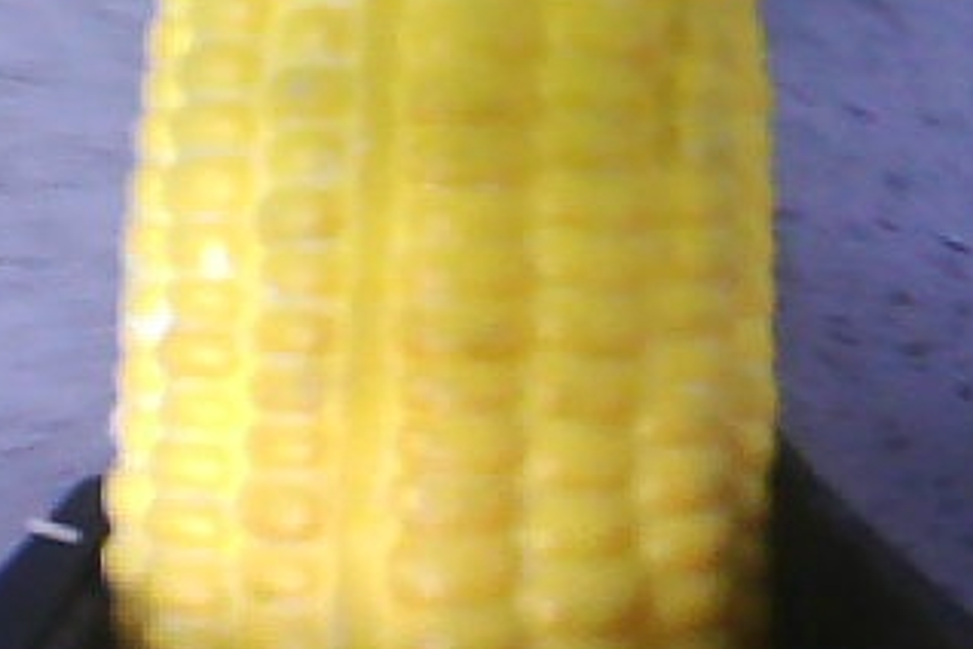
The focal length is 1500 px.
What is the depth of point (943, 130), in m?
0.213
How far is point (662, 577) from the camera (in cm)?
9.3
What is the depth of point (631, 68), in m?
0.099
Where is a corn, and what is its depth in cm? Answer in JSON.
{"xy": [457, 176], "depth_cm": 9.6}
